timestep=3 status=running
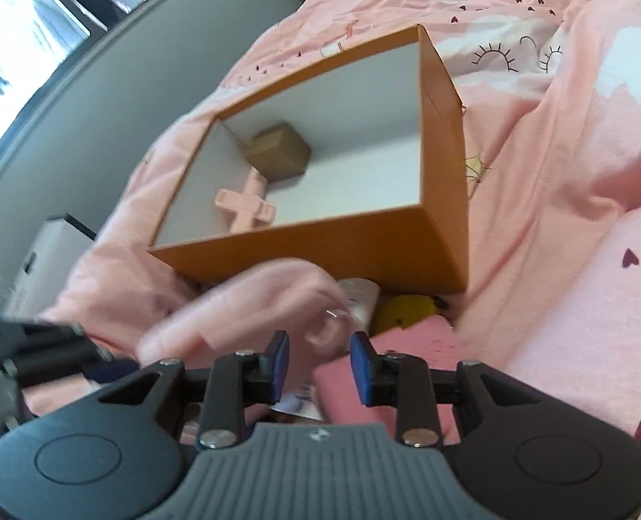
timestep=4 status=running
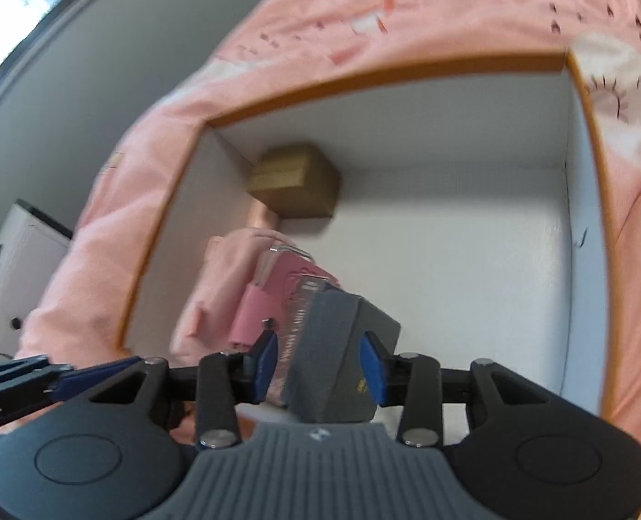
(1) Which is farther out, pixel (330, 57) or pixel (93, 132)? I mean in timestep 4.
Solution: pixel (93, 132)
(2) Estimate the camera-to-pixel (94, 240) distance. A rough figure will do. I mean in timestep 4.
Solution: about 28 cm
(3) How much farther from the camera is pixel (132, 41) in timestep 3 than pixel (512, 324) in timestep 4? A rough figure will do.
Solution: 99 cm
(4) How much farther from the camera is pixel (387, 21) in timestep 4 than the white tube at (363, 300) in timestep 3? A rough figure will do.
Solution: 13 cm
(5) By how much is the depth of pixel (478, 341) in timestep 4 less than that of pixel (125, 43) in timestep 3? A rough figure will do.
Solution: 96 cm
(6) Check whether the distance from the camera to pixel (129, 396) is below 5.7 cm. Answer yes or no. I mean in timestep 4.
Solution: no
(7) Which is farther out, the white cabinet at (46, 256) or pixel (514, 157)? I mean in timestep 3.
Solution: the white cabinet at (46, 256)
